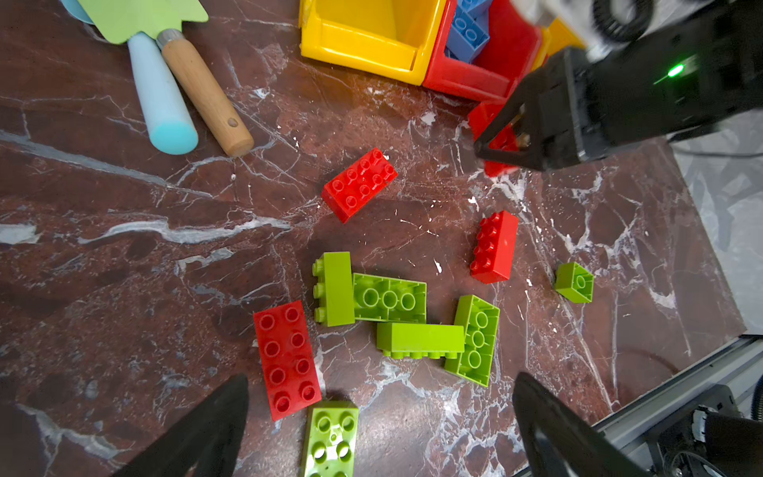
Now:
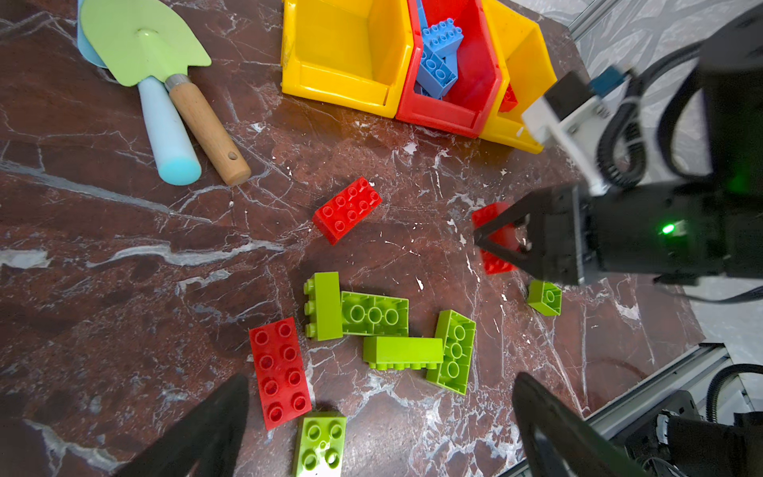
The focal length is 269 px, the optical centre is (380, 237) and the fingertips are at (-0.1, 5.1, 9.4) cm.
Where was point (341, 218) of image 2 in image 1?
[353, 193]
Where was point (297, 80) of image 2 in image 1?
[317, 41]
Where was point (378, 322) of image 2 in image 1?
[393, 308]
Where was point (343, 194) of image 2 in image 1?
[355, 167]
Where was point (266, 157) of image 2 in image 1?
[271, 126]
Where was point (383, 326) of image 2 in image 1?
[399, 311]
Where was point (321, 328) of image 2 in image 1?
[331, 313]
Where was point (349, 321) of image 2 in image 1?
[362, 306]
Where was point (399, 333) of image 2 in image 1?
[416, 319]
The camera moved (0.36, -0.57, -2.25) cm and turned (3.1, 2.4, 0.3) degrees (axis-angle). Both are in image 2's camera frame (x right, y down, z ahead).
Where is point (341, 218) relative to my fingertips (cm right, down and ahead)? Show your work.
Match in image 1: (353, 193)
Lens distortion: small, but non-square pixels can throw off triangulation
Depth ≈ 24.9 cm
Right of the camera = (x − centre x) × depth ÷ focal length = (341 − 380) × 24.9 ÷ 269 = -3.6 cm
Down from the camera = (y − centre y) × depth ÷ focal length = (218 − 237) × 24.9 ÷ 269 = -1.8 cm
Offset = (right, down, depth) − fingertips = (-3.6, -1.8, 24.9) − (-0.1, 5.1, 9.4) = (-3.5, -6.9, 15.5) cm
If I closed now, would that point be between the fingertips? no
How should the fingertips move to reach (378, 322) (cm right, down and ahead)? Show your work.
Match in image 1: (393, 308)
Lens distortion: small
Corrected for the turn = (393, 308) rotated by (-3.1, -2.4, -0.3) degrees = (382, 324)
Parallax in x = 382 − 378 = 4 px, too small to triangulate
Depth ≈ 23.8 cm
Right of the camera ≈ -0.1 cm
Down from the camera ≈ 7.1 cm
Offset = (right, down, depth) − fingertips = (-0.1, 7.1, 23.8) − (-0.1, 5.1, 9.4) = (0.0, 2.0, 14.4) cm
If I closed now, would that point be between the fingertips? no
